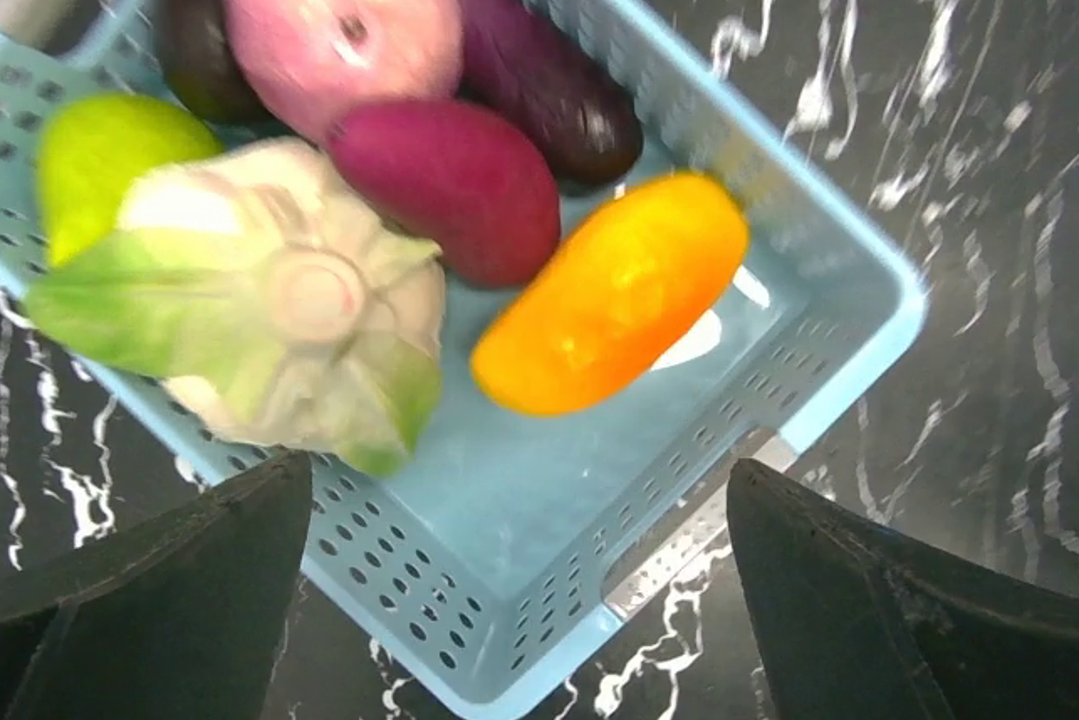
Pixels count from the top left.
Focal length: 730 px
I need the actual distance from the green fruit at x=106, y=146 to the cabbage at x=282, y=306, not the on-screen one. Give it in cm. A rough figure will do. 10
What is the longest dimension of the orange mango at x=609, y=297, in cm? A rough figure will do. 11
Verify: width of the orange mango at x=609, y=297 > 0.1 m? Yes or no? No.
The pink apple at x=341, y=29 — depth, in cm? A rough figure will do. 23
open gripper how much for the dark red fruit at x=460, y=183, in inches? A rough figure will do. 2
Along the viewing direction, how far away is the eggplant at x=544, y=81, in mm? 265
